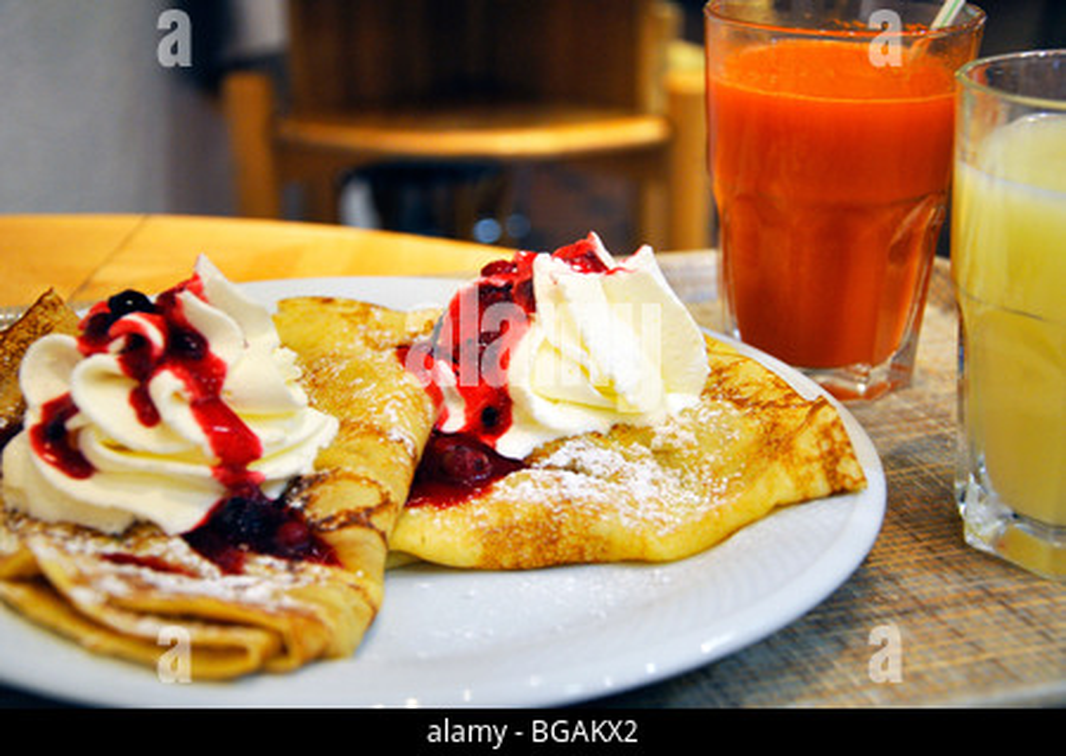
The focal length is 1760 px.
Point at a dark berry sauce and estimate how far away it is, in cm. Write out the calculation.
Pixel: (209, 413)
Opposite edges: (93, 306), (283, 558)
Apparent size = sqrt((283 - 93)^2 + (558 - 306)^2) = 316 px
Actual size ≈ 8.0 cm
Depth = focal length * actual size / apparent size = 1760 * 8.0 / 316 = 44.6 cm
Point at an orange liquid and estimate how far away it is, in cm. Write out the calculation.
Pixel: (827, 195)
Opposite edges: (827, 366), (830, 43)
Apparent size = sqrt((830 - 827)^2 + (366 - 43)^2) = 323 px
Actual size ≈ 10.4 cm
Depth = focal length * actual size / apparent size = 1760 * 10.4 / 323 = 56.7 cm
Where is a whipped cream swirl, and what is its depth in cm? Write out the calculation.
Pixel: (581, 351)
Opposite edges: (444, 404), (688, 311)
Apparent size = sqrt((688 - 444)^2 + (404 - 311)^2) = 261 px
Actual size ≈ 7.5 cm
Depth = focal length * actual size / apparent size = 1760 * 7.5 / 261 = 50.6 cm
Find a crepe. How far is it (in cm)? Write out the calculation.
Pixel: (650, 482)
Opposite edges: (394, 548), (844, 430)
Apparent size = sqrt((844 - 394)^2 + (548 - 430)^2) = 465 px
Actual size ≈ 12.4 cm
Depth = focal length * actual size / apparent size = 1760 * 12.4 / 465 = 46.9 cm
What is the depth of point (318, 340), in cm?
53.9
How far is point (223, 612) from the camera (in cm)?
39.7
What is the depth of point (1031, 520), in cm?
47.6
